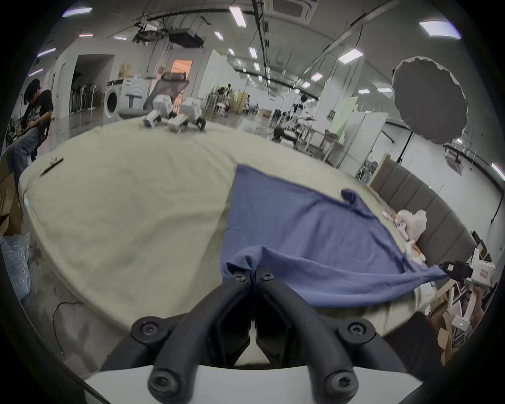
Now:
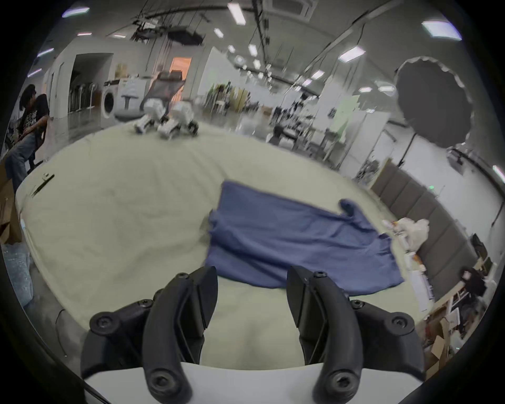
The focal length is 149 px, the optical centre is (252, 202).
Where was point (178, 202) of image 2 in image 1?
[195, 181]
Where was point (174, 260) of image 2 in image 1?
[195, 227]
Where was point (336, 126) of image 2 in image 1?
[335, 127]
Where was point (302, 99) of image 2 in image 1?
[302, 101]
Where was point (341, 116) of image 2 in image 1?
[340, 118]
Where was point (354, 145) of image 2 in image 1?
[353, 145]
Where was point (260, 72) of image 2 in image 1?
[259, 75]
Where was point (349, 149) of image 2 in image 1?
[348, 149]
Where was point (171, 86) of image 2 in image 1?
[174, 87]
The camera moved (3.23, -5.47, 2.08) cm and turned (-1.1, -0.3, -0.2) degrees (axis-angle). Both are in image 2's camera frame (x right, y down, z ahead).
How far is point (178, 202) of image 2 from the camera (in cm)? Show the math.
Same point in image 1: (195, 181)
Lens distortion: too large to triangulate
Estimated depth ≈ 29.6 cm
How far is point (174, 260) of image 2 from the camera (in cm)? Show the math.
Same point in image 1: (195, 227)
Lens distortion: too large to triangulate
Estimated depth ≈ 19.7 cm
